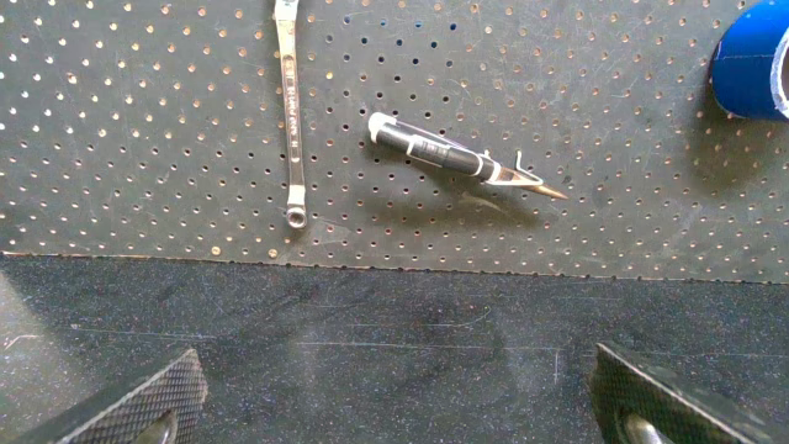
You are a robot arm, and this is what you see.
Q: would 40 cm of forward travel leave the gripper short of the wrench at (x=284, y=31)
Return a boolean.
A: False
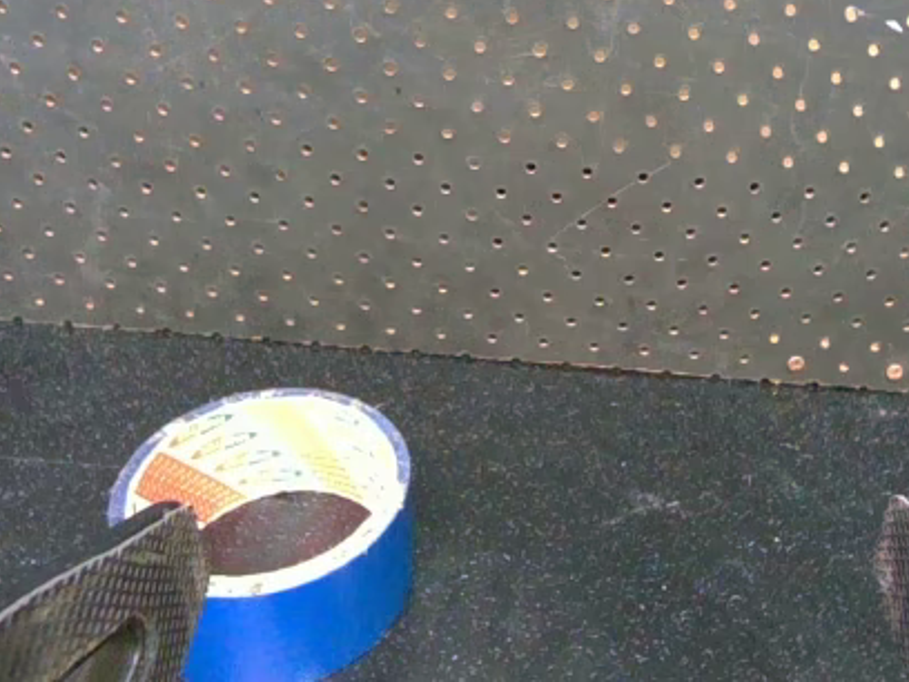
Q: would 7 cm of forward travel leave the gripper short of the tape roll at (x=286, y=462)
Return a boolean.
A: True
